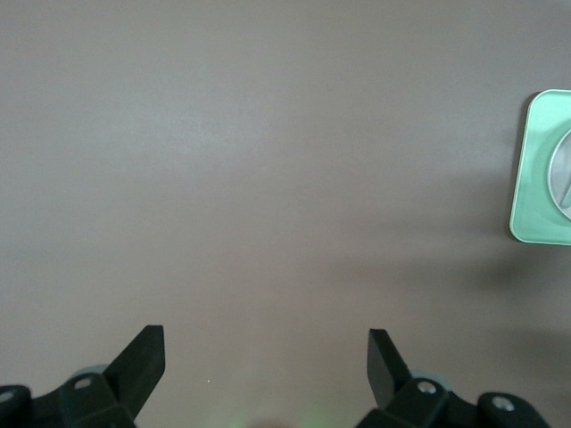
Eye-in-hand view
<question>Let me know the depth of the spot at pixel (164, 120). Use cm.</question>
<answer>61.5 centimeters</answer>
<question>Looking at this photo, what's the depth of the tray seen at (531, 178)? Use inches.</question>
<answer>23.9 inches</answer>
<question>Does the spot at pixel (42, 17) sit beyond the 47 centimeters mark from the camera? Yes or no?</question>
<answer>Yes</answer>
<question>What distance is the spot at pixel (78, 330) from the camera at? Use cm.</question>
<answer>66.8 centimeters</answer>
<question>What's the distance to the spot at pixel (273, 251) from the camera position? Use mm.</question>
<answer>640 millimeters</answer>
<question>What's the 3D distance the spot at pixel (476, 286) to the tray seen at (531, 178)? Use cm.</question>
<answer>21.5 centimeters</answer>
